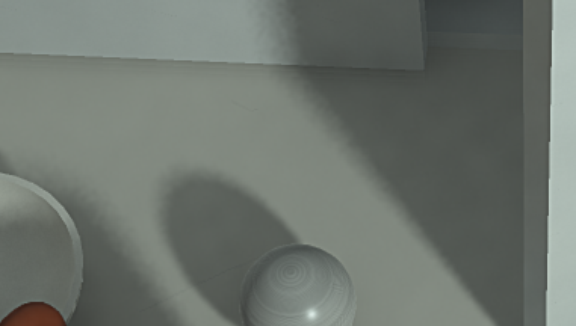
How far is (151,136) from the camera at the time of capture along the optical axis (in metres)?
0.697

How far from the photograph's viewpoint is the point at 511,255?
2.118 feet

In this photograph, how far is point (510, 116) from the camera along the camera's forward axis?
0.683 meters

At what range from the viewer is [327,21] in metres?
0.680

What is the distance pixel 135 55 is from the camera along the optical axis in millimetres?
716

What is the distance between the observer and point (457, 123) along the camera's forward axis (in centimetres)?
68.4
